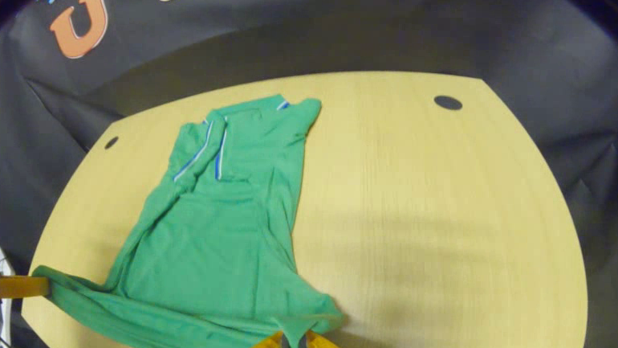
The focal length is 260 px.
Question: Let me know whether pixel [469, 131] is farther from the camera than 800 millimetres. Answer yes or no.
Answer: No.

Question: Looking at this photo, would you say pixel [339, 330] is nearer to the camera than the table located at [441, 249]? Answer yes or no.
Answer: Yes.

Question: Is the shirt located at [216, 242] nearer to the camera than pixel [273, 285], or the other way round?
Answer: Pixel [273, 285].

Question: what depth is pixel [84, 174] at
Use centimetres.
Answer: 52.6 centimetres.

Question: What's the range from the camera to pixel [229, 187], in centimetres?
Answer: 34.5 centimetres.

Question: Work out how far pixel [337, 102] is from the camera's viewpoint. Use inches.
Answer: 18.4 inches.

